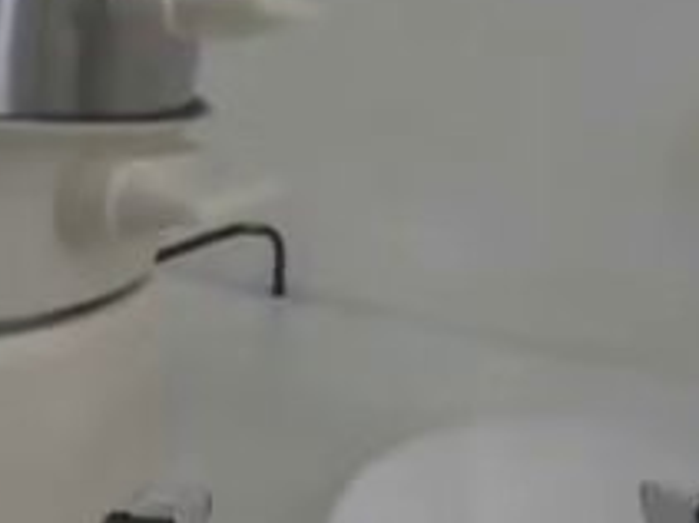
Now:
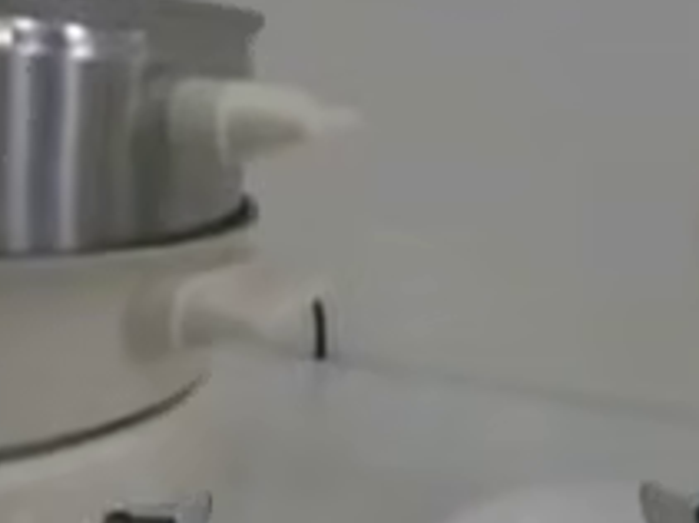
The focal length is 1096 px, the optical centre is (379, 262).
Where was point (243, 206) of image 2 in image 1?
[194, 103]
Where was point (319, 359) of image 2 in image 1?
[276, 296]
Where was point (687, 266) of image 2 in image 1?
[653, 221]
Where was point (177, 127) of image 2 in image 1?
out of view
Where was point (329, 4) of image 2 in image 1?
out of view
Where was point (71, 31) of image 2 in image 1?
out of view
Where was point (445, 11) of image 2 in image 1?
out of view
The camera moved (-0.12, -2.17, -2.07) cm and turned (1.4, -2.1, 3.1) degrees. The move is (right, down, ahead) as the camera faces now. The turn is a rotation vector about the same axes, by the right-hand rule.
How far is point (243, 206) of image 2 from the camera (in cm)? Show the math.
In image 1: (194, 103)
Lens distortion: small
Corrected for the turn = (194, 103) rotated by (-1.4, 2.1, -3.1) degrees = (228, 140)
Shift in y = 140 - 206 = -66 px
Pixels from centre = 140 - 262 = -122 px
Depth = (focal length * move down - pixels from centre * move ahead) / shift = (1096 * (-2.17) - (-122) * (-2.07)) / (-66) = (-2378.32 - 252.54) / (-66) = -2630.86 / (-66) = 39.9 cm
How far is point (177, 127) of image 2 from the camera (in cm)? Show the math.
In image 1: out of view, so can't triangulate
Depth ≈ 32.5 cm
